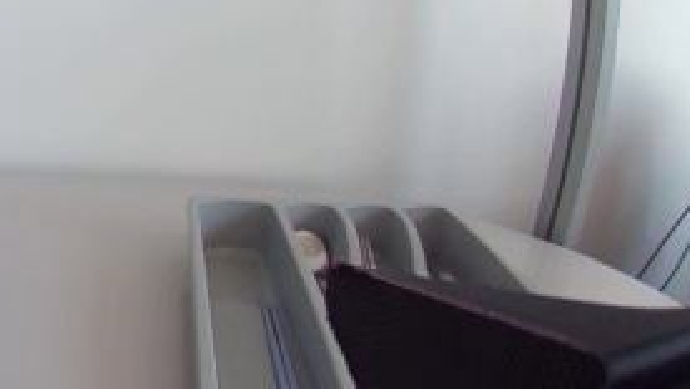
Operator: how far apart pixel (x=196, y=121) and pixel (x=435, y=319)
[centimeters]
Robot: I'd say 74.5 cm.
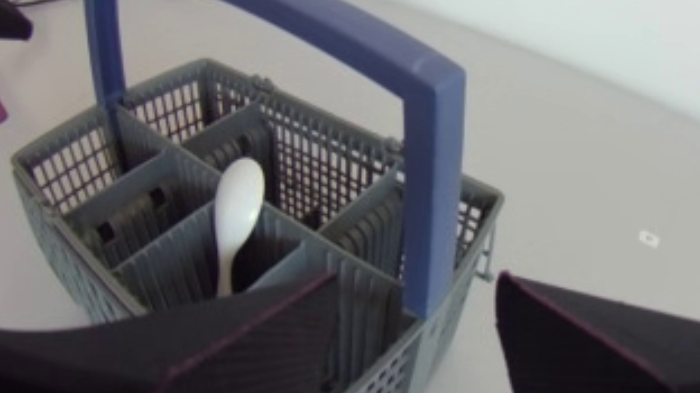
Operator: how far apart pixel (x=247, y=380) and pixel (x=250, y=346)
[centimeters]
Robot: I'd say 0.5 cm.
